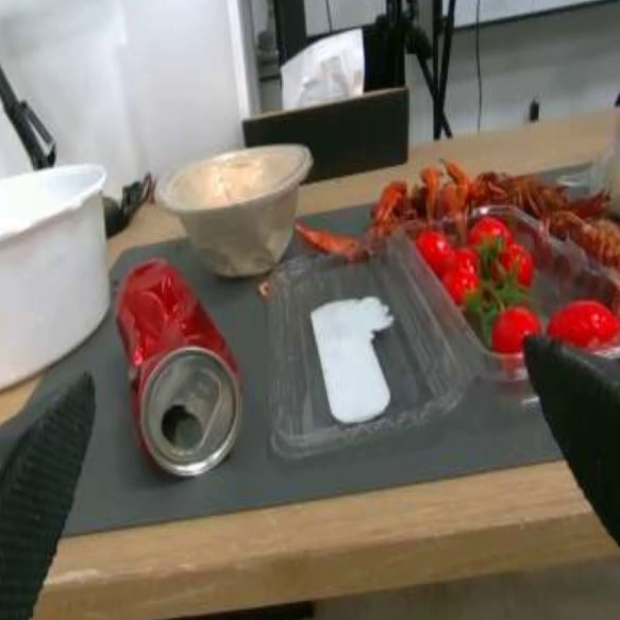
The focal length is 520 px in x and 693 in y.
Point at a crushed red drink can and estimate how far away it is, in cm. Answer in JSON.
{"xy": [186, 390], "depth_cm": 26.9}
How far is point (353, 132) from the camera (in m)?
0.711
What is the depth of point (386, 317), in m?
0.357
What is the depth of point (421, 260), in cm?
36.2
